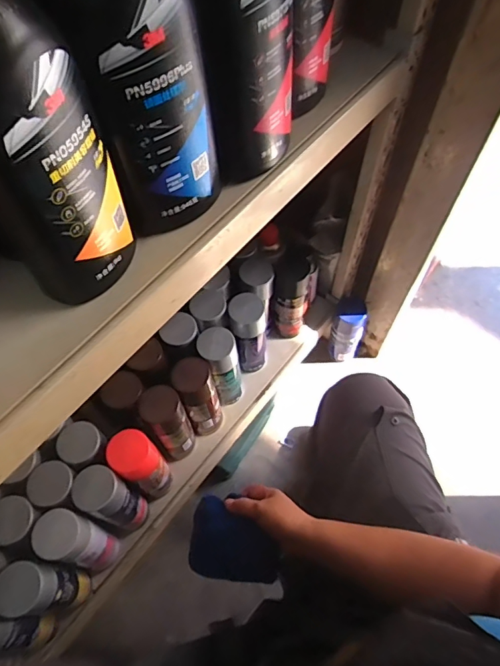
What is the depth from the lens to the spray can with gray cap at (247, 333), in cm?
84.1
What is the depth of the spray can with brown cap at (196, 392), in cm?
79.0
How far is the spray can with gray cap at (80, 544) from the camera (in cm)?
69.4
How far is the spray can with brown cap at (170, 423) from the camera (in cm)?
76.5
